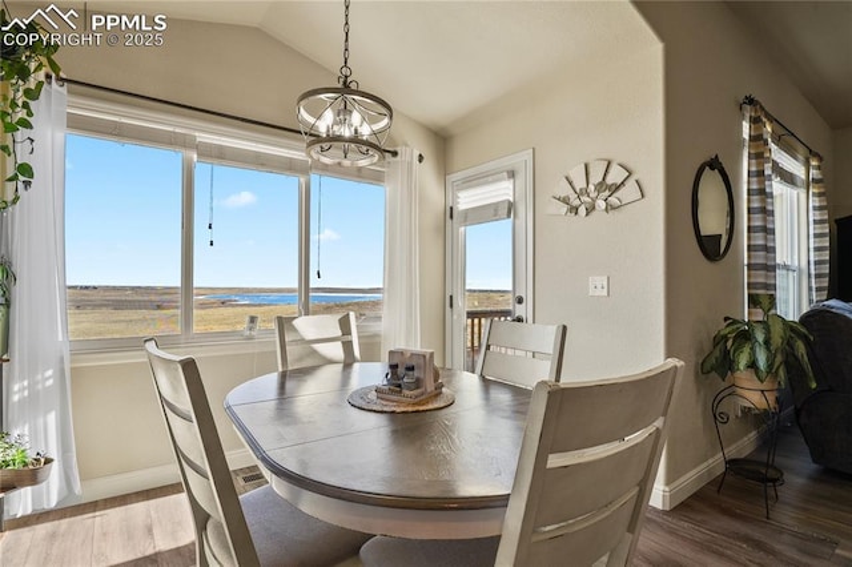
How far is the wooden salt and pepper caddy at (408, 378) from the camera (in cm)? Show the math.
Edge pixels: (376, 387), (442, 387)
Actual size ≈ 23.5 cm
Apparent size = 442 − 376 = 66 px
Focal length ≈ 440 px
Distance from the camera = focal length × actual size ÷ apparent size = 440 × 23.5 ÷ 66 = 156.7 cm
